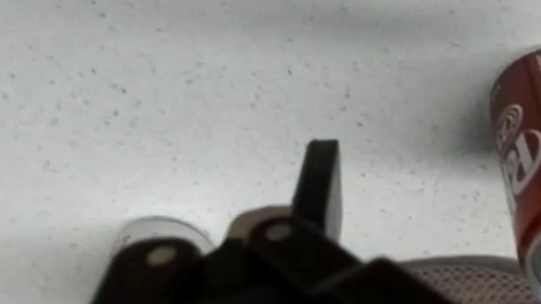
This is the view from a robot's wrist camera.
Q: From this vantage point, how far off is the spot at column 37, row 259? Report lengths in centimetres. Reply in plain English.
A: The depth of the spot at column 37, row 259 is 41.1 centimetres.
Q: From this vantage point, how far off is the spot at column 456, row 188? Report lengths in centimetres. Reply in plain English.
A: The depth of the spot at column 456, row 188 is 33.3 centimetres.
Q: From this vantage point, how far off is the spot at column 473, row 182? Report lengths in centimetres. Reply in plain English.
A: The depth of the spot at column 473, row 182 is 32.9 centimetres.
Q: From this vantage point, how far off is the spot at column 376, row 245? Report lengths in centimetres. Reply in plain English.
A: The depth of the spot at column 376, row 245 is 36.6 centimetres.
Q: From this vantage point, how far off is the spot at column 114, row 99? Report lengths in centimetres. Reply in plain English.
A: The depth of the spot at column 114, row 99 is 33.1 centimetres.
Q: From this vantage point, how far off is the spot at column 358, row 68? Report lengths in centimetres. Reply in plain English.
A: The depth of the spot at column 358, row 68 is 29.8 centimetres.
